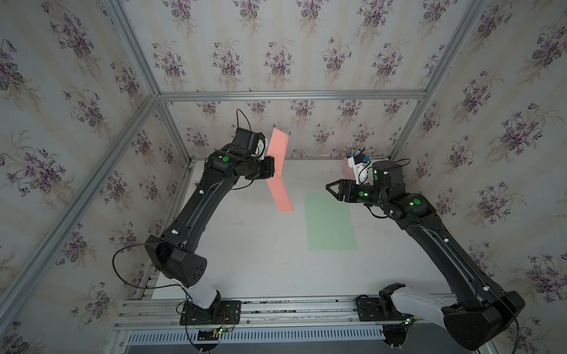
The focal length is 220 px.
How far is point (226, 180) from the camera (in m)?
0.492
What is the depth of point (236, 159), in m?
0.512
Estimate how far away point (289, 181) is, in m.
0.794
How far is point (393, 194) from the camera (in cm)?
53.2
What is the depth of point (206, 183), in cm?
48.0
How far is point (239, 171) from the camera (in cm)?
51.9
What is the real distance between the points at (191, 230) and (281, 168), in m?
0.430
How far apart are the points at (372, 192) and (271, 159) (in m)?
0.304
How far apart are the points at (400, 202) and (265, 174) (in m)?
0.372
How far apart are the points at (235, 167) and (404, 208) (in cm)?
39.7
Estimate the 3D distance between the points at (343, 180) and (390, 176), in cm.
13.8
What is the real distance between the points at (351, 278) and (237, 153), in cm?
64.5
